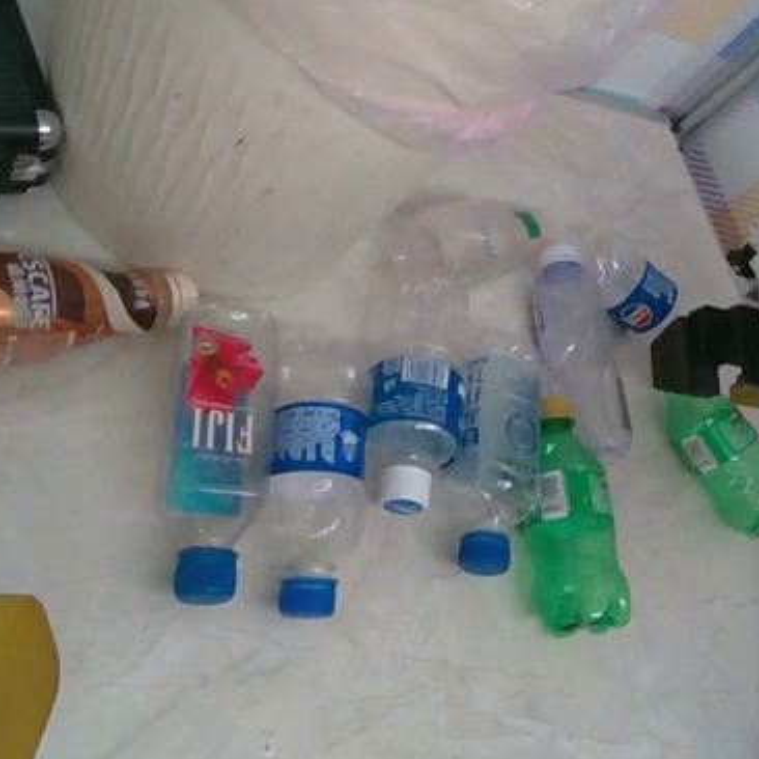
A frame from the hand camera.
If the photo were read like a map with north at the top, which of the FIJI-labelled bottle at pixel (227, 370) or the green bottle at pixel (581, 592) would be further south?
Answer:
the green bottle
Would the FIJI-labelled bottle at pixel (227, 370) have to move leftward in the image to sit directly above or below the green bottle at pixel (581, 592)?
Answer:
no
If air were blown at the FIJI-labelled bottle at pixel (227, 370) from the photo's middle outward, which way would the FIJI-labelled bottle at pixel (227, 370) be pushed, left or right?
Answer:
left
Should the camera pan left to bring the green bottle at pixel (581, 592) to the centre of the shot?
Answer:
no
